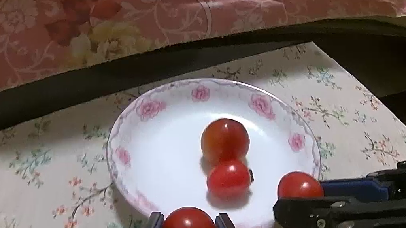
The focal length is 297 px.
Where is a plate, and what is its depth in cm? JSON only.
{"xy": [152, 138], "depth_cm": 28.2}
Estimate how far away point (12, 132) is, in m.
0.288
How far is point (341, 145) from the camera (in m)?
0.298
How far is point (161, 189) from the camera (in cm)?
24.4
